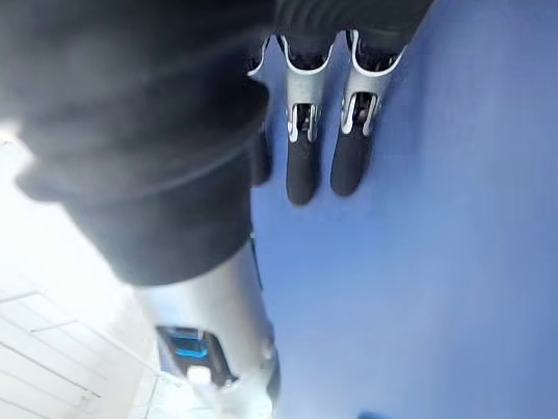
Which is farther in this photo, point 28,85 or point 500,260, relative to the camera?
point 500,260

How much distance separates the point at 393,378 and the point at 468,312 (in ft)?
0.233

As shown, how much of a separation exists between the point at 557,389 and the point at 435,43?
15.8 cm

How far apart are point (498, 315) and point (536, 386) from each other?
0.041 metres

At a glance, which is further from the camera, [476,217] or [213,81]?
[476,217]

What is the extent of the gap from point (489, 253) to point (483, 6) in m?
0.091

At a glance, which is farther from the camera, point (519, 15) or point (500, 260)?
point (500, 260)

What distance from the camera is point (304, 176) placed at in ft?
0.490

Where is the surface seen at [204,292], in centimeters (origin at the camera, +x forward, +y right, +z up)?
(6.1, -1.5, -1.6)

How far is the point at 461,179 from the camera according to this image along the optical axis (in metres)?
0.127

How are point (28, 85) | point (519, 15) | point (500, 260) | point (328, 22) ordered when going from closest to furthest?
point (28, 85) < point (328, 22) < point (519, 15) < point (500, 260)

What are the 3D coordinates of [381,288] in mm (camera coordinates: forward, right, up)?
(164, 53, -41)

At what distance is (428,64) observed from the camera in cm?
12.5

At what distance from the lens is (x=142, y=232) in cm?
5.2

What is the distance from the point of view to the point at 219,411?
8.5 centimetres

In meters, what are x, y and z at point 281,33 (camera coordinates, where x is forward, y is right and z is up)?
(0.066, 0.000, 0.036)

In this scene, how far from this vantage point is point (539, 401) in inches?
5.77

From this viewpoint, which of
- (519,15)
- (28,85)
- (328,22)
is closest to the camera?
(28,85)

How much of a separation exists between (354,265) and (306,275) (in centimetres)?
3.3

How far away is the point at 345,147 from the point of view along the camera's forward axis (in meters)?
0.134

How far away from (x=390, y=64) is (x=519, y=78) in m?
0.044

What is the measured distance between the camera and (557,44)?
10.6 cm

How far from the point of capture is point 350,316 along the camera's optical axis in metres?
0.183
